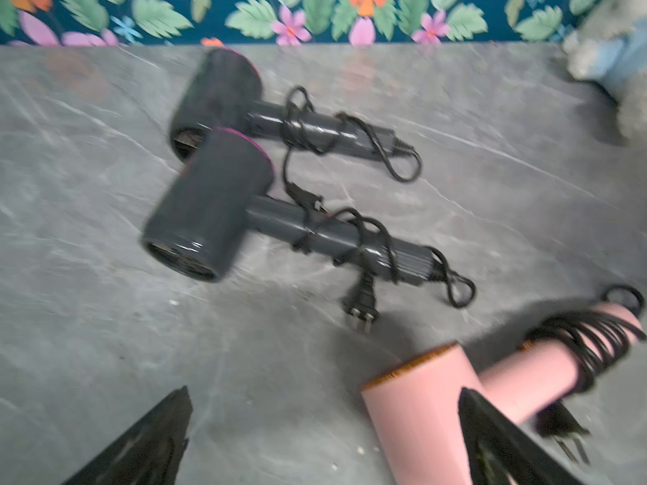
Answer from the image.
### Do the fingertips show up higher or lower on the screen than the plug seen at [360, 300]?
lower

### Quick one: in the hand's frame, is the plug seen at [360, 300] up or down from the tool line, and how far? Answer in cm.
down: 5.9 centimeters

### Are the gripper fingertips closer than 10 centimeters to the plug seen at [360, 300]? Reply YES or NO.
NO

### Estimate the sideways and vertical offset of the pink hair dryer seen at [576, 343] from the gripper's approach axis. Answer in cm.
right: 18.1 centimeters, down: 6.1 centimeters

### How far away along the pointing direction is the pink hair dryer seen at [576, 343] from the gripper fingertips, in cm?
8.8 centimeters

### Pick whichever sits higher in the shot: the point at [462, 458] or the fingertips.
the fingertips

